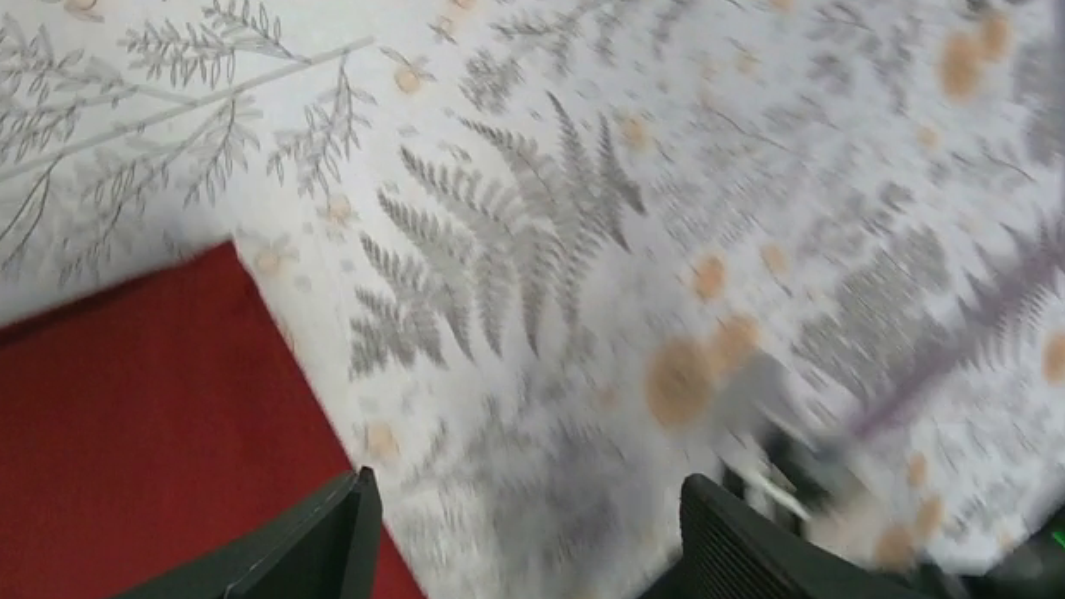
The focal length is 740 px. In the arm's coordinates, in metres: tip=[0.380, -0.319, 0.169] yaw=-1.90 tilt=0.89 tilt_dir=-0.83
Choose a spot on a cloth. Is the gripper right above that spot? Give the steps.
Cloth: at (570, 181)
Going straight down, the gripper lands at: (322, 396)
Offset right in the picture ≈ 0.110 m
Offset up in the picture ≈ 0.088 m
Picture right, in the arm's axes = (cos(yaw), sin(yaw)) = (cos(-1.90), sin(-1.90)) = (-0.323, -0.946)
Picture up, in the arm's axes = (-sin(yaw), cos(yaw)) = (0.946, -0.323)
Move = offset right · picture right + offset up · picture up = 0.110 · (-0.323, -0.946) + 0.088 · (0.946, -0.323) = (0.048, -0.132) m
New position = tip + move = (0.380, -0.319) + (0.048, -0.132) = (0.428, -0.451) m
Length of the move = √(0.048² + (-0.132)²) = 0.140 m
Lined up (within 0.02 m)? 0.140 ≥ 0.02, so no
